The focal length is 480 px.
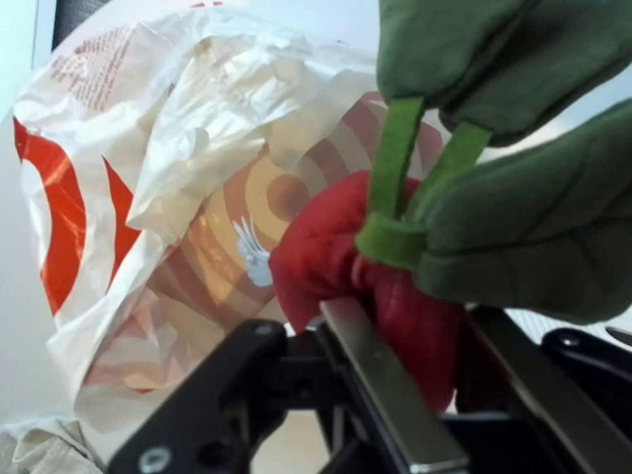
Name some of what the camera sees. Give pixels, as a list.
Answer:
- plastic bag [183, 155]

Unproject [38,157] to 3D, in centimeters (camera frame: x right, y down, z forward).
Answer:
(-20.9, -6.0, 36.5)

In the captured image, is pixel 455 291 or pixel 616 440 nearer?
pixel 616 440

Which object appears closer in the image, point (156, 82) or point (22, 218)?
point (156, 82)

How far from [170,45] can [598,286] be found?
37.4 centimetres

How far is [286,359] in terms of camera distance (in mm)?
107

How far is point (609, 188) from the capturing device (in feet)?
0.33

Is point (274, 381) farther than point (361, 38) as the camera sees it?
No

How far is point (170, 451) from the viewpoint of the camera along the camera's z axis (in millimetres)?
79

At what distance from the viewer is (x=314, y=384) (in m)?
0.11

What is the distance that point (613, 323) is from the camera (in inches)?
15.80

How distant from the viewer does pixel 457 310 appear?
0.391 feet

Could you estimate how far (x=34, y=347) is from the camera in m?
0.58

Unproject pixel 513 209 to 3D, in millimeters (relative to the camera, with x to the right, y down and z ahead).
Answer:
(40, -6, 99)

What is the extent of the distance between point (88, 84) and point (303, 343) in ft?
1.29

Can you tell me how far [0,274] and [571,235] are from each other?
615 millimetres

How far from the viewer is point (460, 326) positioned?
13.3 cm

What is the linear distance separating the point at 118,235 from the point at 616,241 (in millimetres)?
315
